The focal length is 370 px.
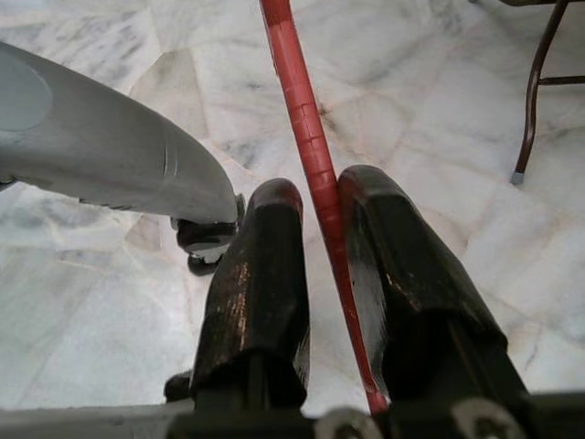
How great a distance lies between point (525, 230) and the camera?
0.834 m

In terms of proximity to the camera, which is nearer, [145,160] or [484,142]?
[145,160]

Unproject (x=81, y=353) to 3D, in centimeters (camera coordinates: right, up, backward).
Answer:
(-46.2, -29.7, -79.4)

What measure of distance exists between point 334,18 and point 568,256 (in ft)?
2.945

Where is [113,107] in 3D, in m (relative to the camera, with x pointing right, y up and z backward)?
(-0.139, 0.083, -0.281)

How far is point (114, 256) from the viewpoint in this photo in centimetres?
86.5

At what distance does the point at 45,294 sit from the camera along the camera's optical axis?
2.805ft

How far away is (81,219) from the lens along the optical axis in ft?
2.948

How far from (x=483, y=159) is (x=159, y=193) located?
84.4 cm

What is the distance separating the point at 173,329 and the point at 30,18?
1072 mm

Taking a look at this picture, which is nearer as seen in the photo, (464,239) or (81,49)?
(464,239)

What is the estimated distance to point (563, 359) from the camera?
0.709m

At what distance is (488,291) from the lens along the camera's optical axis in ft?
2.568

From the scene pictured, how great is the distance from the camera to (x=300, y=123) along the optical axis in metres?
0.098

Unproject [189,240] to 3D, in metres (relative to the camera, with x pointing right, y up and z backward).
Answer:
(-0.128, -0.030, -0.449)

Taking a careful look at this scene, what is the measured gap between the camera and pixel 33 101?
9.36 inches

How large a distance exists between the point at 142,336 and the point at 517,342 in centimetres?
76.9

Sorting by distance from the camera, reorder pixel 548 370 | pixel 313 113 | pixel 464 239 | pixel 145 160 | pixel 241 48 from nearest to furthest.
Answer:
pixel 313 113, pixel 145 160, pixel 548 370, pixel 464 239, pixel 241 48

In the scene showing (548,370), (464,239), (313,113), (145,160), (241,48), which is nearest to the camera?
(313,113)

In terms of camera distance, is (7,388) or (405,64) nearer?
(7,388)

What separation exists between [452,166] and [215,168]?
0.715 m

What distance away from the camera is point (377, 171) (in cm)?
9.3

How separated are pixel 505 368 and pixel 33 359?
1001mm
